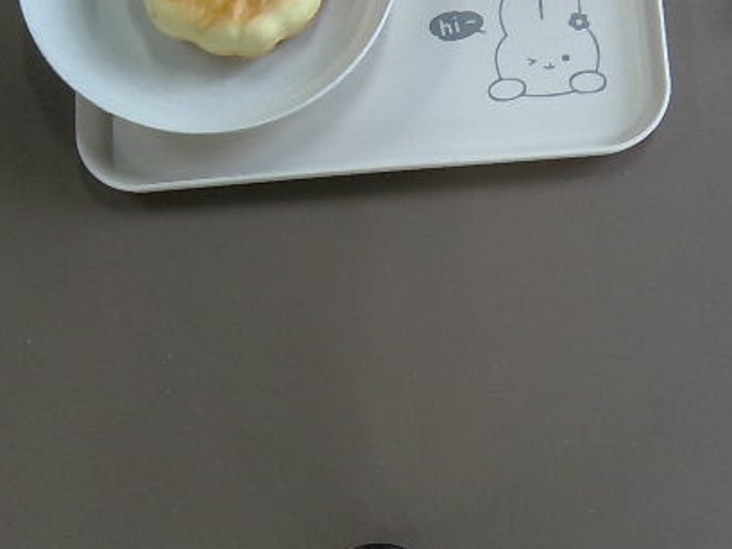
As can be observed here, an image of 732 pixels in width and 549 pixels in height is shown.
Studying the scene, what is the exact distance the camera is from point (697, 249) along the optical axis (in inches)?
15.76

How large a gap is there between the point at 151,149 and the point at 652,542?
0.325 meters

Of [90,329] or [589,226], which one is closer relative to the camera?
[589,226]

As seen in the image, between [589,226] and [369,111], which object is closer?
[589,226]

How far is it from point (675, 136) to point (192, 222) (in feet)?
0.830

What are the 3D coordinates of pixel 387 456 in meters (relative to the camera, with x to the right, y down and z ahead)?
(0.011, 0.091, 0.407)

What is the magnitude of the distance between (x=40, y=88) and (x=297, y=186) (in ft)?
0.517

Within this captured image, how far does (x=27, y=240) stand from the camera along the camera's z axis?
0.458 metres

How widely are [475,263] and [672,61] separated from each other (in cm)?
14.5

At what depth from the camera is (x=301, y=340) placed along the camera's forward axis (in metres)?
0.425

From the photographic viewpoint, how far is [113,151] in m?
0.457

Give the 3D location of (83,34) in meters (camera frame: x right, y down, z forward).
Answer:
(-0.149, -0.126, 0.453)

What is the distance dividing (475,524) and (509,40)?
0.813 ft

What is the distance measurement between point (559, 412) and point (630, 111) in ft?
0.513

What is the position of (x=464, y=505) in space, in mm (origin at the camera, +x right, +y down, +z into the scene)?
(48, 113, 397)

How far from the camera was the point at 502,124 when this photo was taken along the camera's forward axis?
0.425 meters

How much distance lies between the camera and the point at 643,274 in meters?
0.402

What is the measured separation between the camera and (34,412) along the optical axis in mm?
441

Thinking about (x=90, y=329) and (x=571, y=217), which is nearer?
(x=571, y=217)

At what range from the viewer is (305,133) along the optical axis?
440 millimetres

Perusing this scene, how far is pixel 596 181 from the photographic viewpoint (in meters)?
0.414
